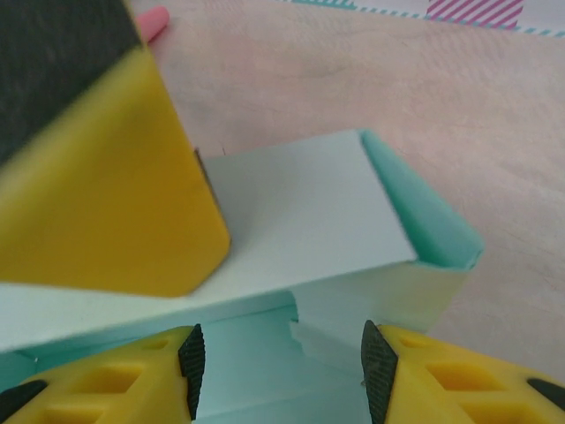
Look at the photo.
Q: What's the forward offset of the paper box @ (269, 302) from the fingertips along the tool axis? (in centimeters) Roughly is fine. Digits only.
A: 6
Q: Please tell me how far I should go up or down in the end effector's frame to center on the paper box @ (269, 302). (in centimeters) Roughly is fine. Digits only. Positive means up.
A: -4
